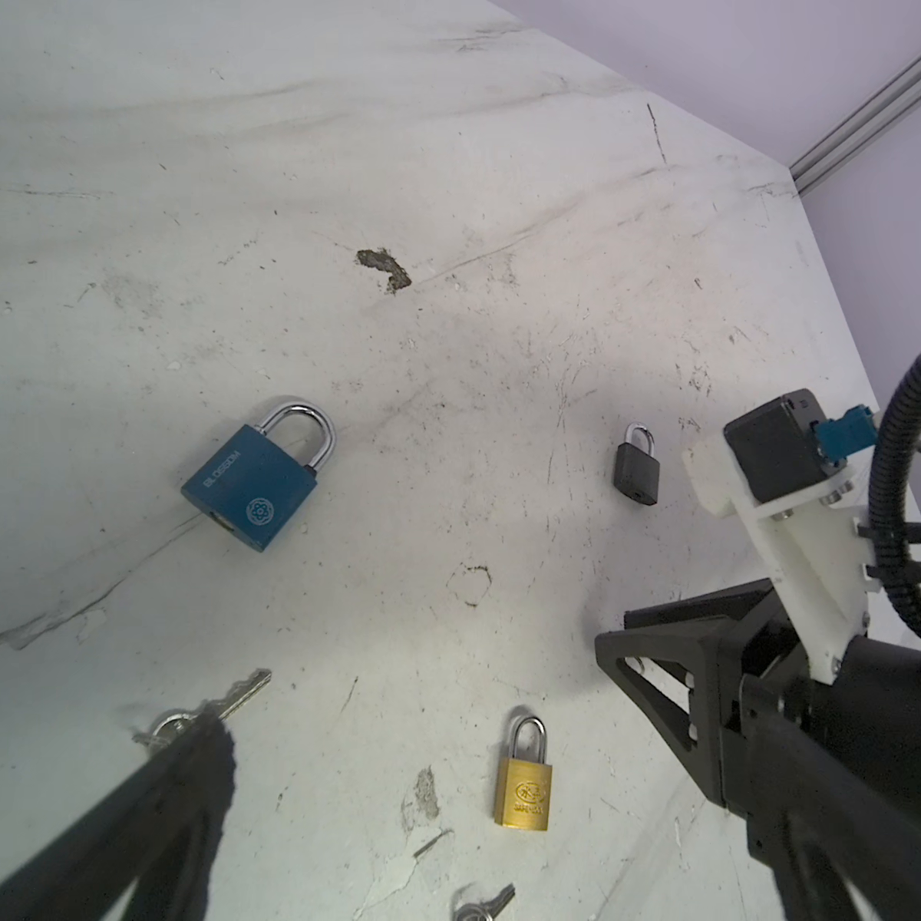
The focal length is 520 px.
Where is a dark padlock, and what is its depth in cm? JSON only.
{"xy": [252, 484], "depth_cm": 20.7}
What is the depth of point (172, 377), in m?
0.218
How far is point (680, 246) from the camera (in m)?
0.471
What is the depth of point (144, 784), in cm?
7.5
